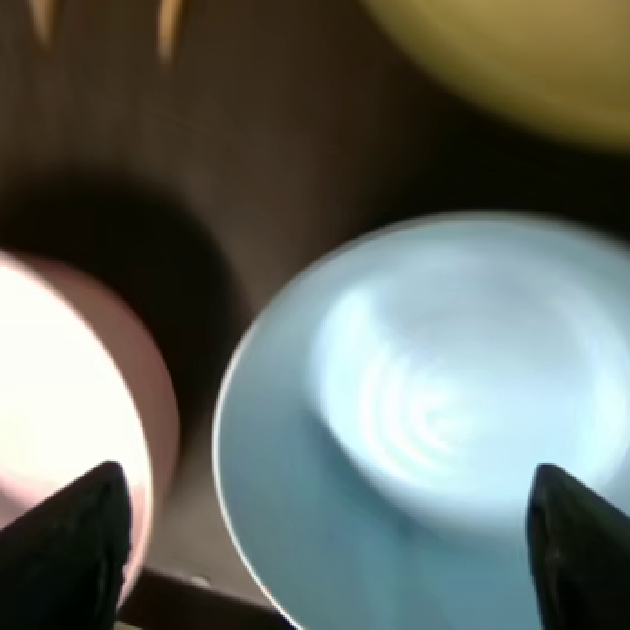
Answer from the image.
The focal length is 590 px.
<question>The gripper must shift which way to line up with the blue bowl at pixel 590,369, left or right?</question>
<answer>right</answer>
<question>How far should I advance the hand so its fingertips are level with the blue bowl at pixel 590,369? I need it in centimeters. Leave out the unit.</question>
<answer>7.7</answer>
